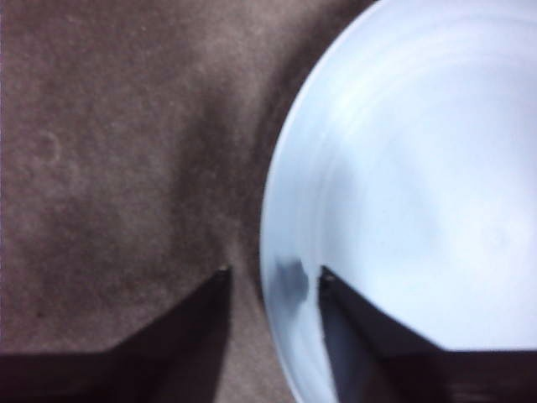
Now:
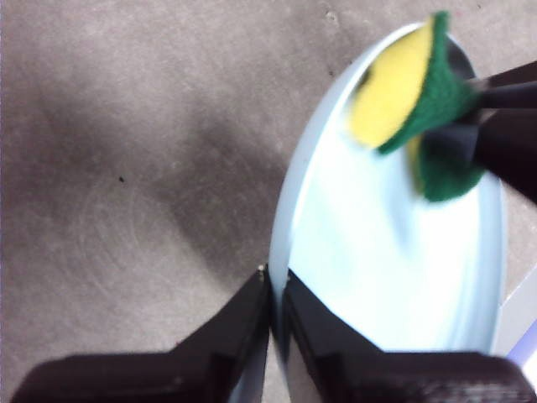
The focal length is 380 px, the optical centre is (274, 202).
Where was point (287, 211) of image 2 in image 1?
moved
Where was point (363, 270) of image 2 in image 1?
out of view
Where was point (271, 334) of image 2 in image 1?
on the gripper
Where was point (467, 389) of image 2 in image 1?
on the gripper
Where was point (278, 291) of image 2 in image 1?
on the gripper
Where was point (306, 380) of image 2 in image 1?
on the gripper
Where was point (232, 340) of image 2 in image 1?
on the gripper
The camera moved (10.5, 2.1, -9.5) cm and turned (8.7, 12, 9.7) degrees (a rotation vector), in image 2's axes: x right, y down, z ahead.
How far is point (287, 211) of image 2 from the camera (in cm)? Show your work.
Match in image 1: it moved, so can't triangulate
Depth ~ 11.6 cm
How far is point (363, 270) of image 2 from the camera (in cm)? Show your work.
Match in image 1: out of view, so can't triangulate
Depth ~ 16.7 cm
